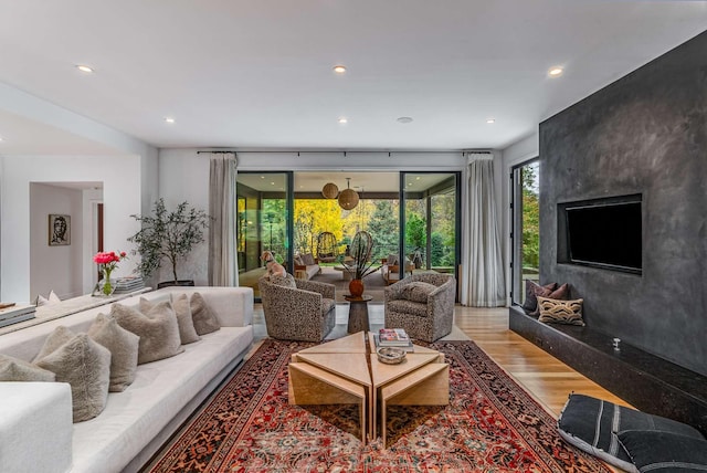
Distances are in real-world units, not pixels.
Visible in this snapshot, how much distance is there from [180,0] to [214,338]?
8.42ft

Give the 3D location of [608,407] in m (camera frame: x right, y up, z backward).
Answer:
(1.70, -1.14, -2.38)

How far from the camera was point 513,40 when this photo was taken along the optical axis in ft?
8.73

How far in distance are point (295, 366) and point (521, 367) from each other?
2.24 metres

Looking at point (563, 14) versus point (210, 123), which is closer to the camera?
point (563, 14)

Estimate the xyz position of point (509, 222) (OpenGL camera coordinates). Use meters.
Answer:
(2.67, 0.24, -6.08)

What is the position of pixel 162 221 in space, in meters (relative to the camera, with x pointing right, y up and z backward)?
(-3.19, 0.25, -5.95)

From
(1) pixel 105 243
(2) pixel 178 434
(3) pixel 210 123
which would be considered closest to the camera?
(2) pixel 178 434

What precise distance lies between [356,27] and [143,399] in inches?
107

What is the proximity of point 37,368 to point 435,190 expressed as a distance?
596cm

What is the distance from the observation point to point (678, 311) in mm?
2756

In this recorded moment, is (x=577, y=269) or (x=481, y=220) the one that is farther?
(x=481, y=220)

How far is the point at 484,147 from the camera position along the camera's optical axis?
6.07 meters

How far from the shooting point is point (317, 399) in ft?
8.81

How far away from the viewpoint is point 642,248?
312cm

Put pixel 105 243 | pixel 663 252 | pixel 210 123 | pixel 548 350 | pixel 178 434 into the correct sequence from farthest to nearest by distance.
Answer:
pixel 105 243
pixel 210 123
pixel 548 350
pixel 663 252
pixel 178 434

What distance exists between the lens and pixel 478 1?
7.27ft

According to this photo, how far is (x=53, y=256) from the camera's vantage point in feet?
20.4

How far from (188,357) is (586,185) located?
4141 millimetres

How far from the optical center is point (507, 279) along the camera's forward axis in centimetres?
613

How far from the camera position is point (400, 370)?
8.09ft

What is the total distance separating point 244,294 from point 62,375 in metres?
1.91

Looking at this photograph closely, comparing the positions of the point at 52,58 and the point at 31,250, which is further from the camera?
the point at 31,250
